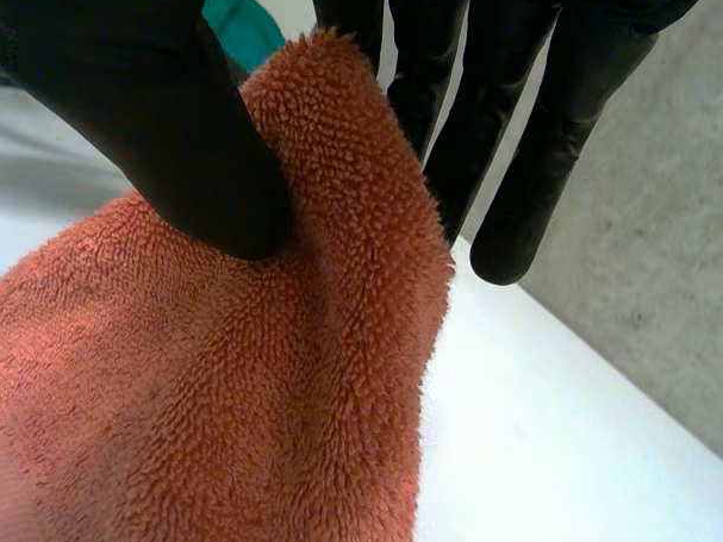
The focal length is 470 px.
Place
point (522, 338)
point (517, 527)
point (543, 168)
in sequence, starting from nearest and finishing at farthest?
point (543, 168), point (517, 527), point (522, 338)

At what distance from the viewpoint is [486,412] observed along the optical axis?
0.41 meters

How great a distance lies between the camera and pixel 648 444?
20.80 inches

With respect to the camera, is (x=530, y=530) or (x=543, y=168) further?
(x=530, y=530)

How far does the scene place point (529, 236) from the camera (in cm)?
12.1

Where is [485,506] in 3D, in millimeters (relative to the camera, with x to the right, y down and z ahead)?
(85, 161, 320)

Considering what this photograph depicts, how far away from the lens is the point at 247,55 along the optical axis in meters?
0.60

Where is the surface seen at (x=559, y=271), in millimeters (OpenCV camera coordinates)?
(300, 0, 714)

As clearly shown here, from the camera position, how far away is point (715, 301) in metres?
0.60

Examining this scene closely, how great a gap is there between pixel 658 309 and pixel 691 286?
50mm

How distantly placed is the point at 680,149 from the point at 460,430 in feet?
1.65

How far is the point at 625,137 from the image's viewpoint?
0.64m

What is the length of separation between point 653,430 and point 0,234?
68.3 cm

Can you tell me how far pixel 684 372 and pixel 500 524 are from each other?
1.532ft

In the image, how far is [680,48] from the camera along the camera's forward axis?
0.60 m

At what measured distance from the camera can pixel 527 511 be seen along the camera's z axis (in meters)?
0.34

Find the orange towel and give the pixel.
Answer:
(337, 167)

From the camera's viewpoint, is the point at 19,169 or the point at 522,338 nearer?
the point at 19,169
